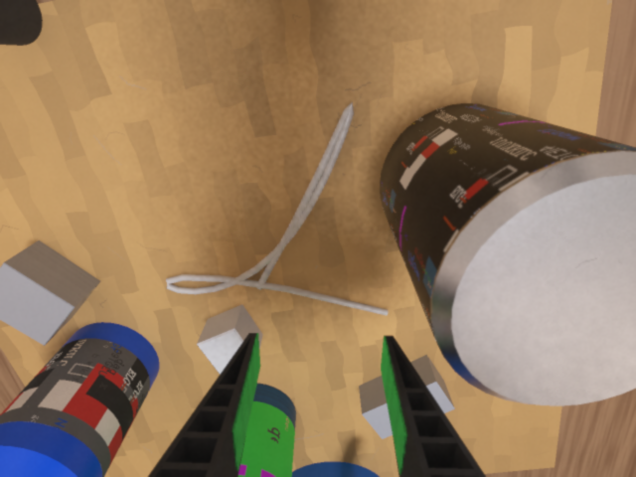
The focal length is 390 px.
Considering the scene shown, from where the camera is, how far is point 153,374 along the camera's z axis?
238mm

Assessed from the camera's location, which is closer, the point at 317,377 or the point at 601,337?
the point at 601,337

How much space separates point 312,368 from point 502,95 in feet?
0.604

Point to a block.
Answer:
(226, 335)

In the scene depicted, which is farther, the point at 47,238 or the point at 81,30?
the point at 47,238

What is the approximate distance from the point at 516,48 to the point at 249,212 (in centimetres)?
14.4

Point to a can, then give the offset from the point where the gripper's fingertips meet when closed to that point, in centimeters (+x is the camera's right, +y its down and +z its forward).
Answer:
[519, 250], offset (4.5, -3.8, -5.3)

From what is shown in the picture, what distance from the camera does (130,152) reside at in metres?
0.191

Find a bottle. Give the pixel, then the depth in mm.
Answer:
(79, 404), 184 mm

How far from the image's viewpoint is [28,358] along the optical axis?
0.246 metres

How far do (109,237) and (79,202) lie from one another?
0.023 m

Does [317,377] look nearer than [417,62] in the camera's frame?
No

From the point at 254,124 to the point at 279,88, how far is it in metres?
0.020

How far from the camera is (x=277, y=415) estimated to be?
0.237m

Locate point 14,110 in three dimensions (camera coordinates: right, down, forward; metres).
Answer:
(-0.143, -0.060, 0.184)

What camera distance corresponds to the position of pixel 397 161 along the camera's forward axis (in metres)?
0.164

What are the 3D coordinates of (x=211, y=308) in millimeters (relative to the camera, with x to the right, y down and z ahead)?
(-63, 41, 229)

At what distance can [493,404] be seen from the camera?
0.258 metres

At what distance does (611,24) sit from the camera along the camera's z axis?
0.167 meters

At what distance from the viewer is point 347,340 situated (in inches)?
9.35
